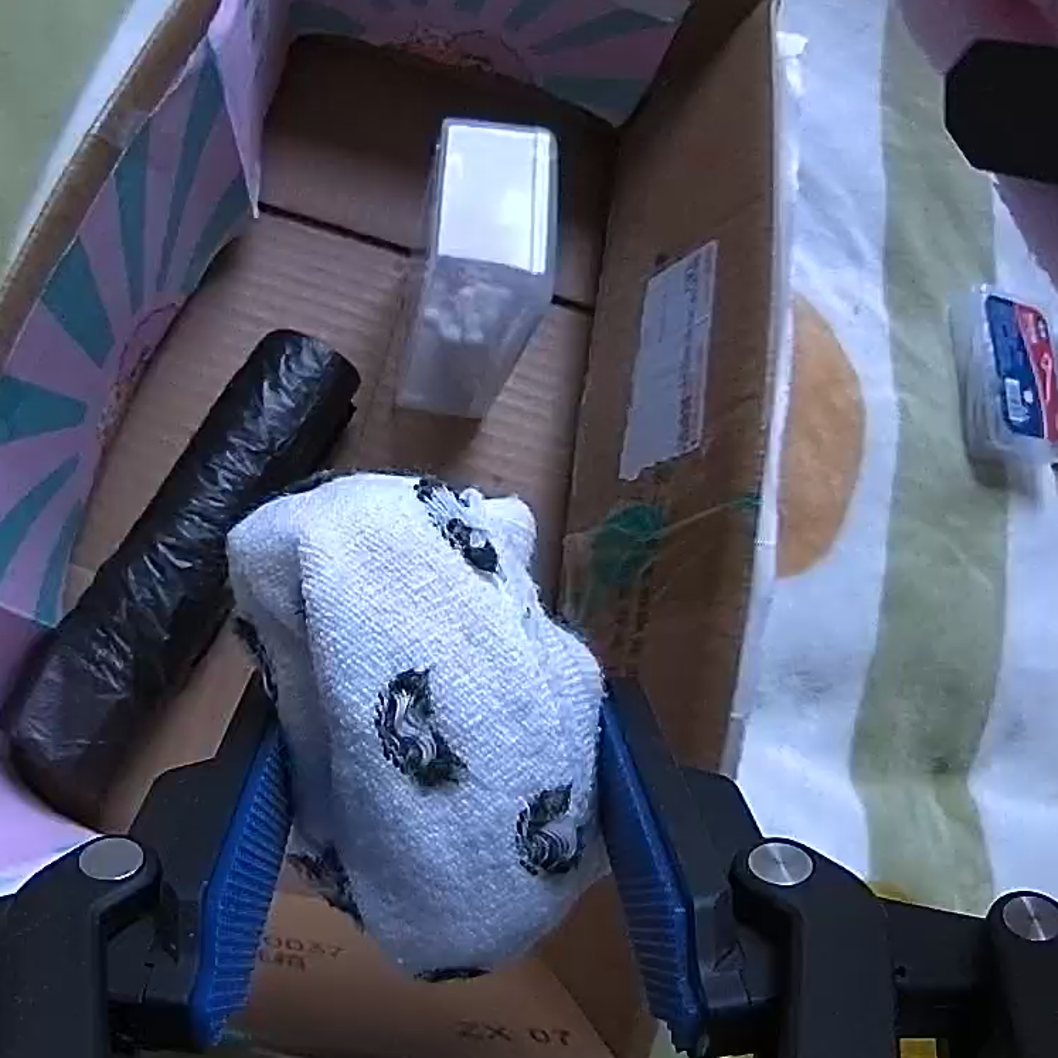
**Question:** How does the cardboard box at pixel (697, 407) compare with the white panda-print sock in distance from the camera? Answer closer or farther.
**Answer:** farther

**Question:** Is the black roll to the right of the white panda-print sock or to the left of it, in the image?
**Answer:** left

**Question:** Right or left? Which way must the cardboard box at pixel (697, 407) be moved for it to appear horizontally centred in the photo?
**Answer:** left

**Question:** Going by the picture alone, is the cardboard box at pixel (697, 407) up or down from the white panda-print sock? One word.
**Answer:** up

**Question:** Is the width of the white panda-print sock greater than 30 mm? True or false?
**Answer:** true

**Question:** To get the black roll over to the white panda-print sock, would it have to move closer to the camera or farther from the camera?
**Answer:** closer

